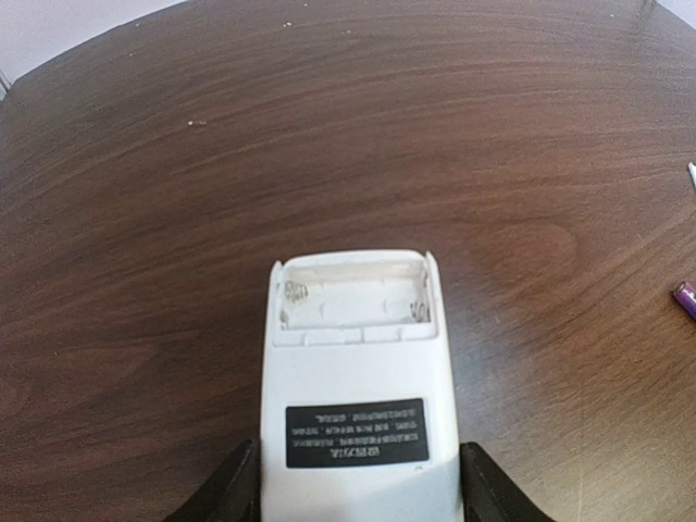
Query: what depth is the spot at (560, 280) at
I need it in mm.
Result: 138
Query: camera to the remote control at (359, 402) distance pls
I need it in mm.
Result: 91
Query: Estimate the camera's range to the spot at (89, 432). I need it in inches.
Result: 4.3
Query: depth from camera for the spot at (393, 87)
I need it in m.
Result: 0.203
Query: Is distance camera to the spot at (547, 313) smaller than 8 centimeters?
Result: No.
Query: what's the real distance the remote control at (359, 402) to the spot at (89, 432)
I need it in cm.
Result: 11.3
